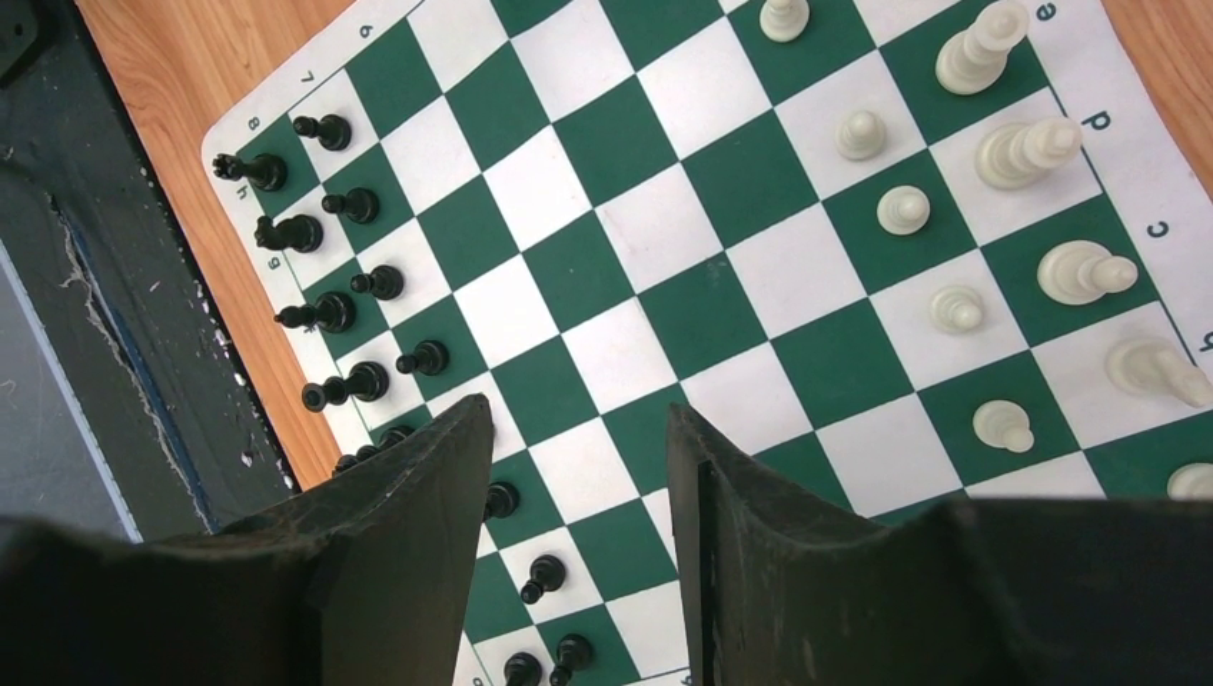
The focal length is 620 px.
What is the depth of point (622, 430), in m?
0.248
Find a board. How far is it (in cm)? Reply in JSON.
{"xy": [625, 229], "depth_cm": 23.7}
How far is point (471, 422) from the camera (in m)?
0.129
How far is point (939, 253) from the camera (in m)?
0.204
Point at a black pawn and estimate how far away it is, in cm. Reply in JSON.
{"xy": [331, 129], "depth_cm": 26.6}
